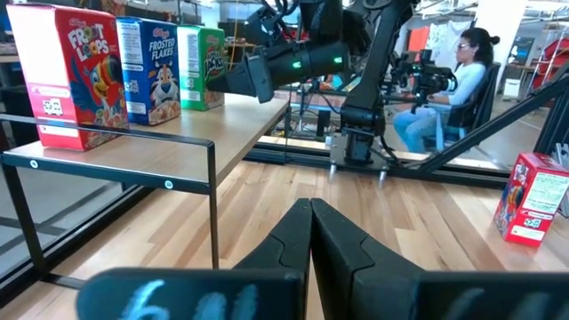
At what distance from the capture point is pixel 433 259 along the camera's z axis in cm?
38.6

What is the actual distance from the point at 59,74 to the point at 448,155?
0.645 m

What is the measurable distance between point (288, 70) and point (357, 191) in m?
0.273

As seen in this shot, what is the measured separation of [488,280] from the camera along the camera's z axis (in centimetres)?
3.5

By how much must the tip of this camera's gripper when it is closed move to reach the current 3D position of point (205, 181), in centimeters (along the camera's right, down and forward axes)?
(-7.5, -0.4, 12.1)

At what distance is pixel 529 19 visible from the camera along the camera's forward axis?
420.5cm

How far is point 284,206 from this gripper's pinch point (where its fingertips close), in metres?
0.385

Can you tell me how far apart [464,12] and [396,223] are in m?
5.362

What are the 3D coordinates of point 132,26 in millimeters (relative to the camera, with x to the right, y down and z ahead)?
(-167, -148, 309)

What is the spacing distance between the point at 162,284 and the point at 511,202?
543 millimetres

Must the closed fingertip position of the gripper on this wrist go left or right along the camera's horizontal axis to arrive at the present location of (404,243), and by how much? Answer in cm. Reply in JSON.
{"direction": "right", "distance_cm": 16.1}

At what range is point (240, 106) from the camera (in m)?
0.505

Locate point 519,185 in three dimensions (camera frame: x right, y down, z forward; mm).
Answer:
(347, 34, 424)

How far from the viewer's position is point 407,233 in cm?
44.0

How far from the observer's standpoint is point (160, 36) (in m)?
0.338

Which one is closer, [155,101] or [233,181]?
[155,101]

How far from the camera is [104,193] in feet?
6.929

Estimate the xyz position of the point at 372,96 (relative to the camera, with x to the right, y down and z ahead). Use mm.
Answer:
(171, -132, 575)

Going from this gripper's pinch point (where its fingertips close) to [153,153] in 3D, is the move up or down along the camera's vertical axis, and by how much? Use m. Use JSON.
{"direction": "up", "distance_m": 0.028}

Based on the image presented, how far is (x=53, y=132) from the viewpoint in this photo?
0.259 metres

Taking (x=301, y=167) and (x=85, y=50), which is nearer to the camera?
(x=85, y=50)

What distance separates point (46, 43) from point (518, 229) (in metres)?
0.602

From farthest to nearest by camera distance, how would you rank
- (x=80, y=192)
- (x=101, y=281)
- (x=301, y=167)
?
(x=80, y=192), (x=301, y=167), (x=101, y=281)

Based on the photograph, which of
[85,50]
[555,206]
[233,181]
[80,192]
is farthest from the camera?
[80,192]

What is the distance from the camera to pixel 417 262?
1.242ft

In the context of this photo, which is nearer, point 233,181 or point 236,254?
point 236,254

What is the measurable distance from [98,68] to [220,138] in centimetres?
13.5
